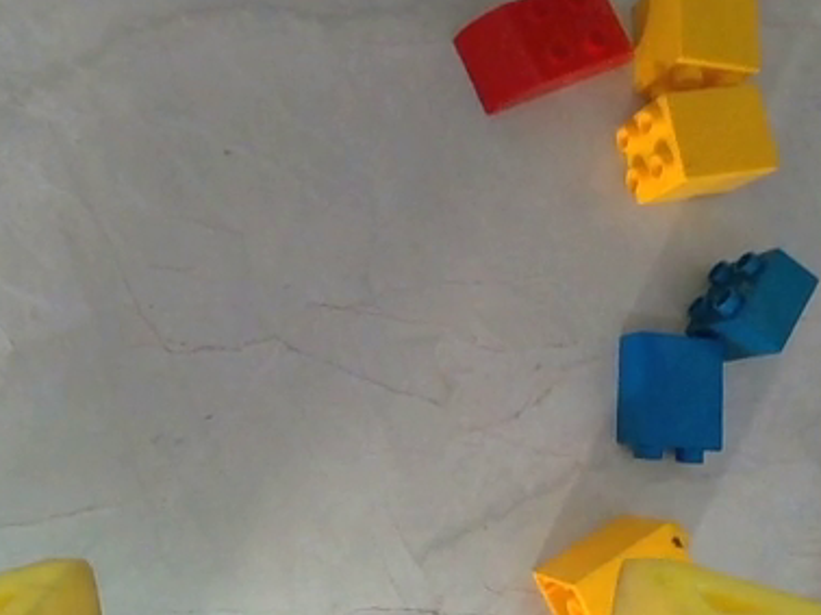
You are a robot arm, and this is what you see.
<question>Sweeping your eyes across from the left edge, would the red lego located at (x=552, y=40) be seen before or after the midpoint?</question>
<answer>after</answer>
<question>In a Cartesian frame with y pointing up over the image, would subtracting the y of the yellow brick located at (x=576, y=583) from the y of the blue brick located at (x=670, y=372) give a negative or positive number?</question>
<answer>positive</answer>
